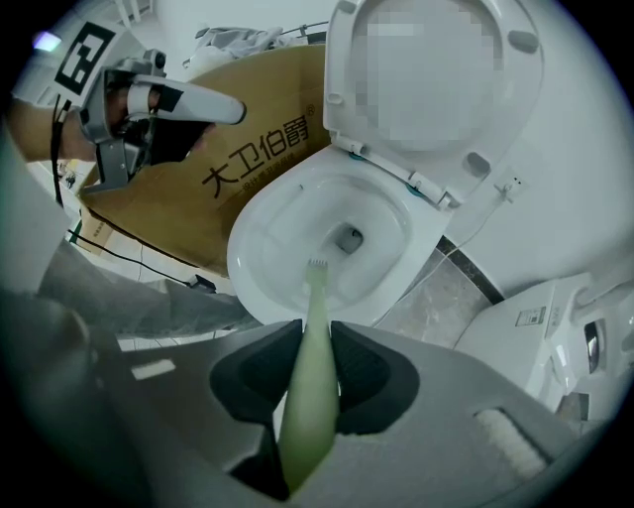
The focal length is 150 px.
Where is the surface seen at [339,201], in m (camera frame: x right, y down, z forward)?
(0.066, -0.140, 0.428)

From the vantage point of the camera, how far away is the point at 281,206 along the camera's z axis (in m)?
0.369

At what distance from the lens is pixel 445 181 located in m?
0.206

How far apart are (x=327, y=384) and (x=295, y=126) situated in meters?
0.527

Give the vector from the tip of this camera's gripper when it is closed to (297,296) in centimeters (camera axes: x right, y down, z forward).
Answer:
(-3.3, 4.5, 19.8)

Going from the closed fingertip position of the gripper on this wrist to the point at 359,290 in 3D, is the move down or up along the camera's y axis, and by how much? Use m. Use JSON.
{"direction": "down", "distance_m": 0.041}

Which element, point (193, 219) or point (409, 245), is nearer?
point (409, 245)

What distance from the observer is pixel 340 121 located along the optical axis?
0.281 m

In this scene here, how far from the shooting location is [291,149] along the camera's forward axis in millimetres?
408

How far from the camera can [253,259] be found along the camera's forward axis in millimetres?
302

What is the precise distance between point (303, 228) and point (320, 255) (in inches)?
3.68

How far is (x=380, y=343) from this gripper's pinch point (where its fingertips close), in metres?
0.056

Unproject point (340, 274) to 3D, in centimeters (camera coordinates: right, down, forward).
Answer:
(6.3, 6.8, 39.8)

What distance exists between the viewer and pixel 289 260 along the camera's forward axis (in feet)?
1.260

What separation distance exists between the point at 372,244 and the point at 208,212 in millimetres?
469

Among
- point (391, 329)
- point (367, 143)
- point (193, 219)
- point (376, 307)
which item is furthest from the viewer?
point (391, 329)

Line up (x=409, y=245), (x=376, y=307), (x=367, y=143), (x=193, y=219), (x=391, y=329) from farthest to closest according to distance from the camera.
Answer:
(x=391, y=329), (x=193, y=219), (x=367, y=143), (x=409, y=245), (x=376, y=307)

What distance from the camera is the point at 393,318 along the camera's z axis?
0.532m

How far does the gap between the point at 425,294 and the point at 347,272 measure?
0.435 m

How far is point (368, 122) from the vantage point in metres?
0.239

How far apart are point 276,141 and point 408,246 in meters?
0.421

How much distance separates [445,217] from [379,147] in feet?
0.660

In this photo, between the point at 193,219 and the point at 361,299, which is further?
the point at 193,219

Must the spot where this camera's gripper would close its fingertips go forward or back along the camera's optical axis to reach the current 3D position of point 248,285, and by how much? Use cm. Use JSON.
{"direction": "forward", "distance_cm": 13.8}

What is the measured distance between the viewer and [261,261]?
1.064ft

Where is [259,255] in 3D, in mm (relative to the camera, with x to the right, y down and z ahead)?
(-130, 14, 323)
